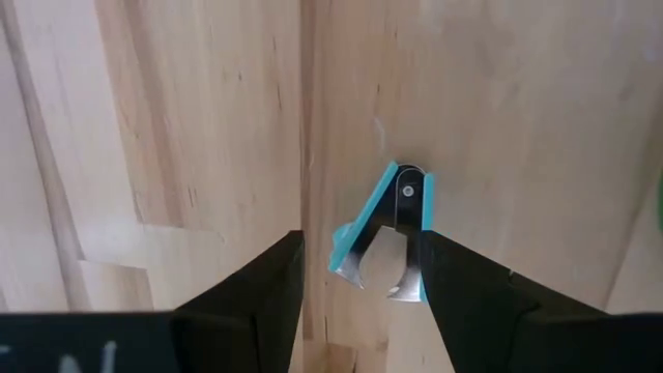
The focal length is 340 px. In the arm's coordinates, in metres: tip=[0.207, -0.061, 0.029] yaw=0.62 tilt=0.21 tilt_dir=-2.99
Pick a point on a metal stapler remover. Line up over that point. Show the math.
Metal stapler remover: pixel (397, 208)
Going straight down, the gripper lands at: (372, 217)
Gap right in the picture ~ 0.009 m
Gap up in the picture ~ 0.004 m
Picture right, in the arm's axes = (cos(yaw), sin(yaw)) = (cos(0.62), sin(0.62)) = (0.814, 0.581)
Picture up, in the arm's axes = (-sin(yaw), cos(yaw)) = (-0.581, 0.814)
Move = gap right * picture right + gap up * picture up = 0.009 * (0.814, 0.581) + 0.004 * (-0.581, 0.814) = (0.005, 0.008) m
New position = tip + move = (0.207, -0.061) + (0.005, 0.008) = (0.212, -0.053) m
Length of the move = sqrt(0.005**2 + 0.008**2) = 0.009 m
Lined up before the move (within 0.02 m)? 0.009 < 0.02, so yes
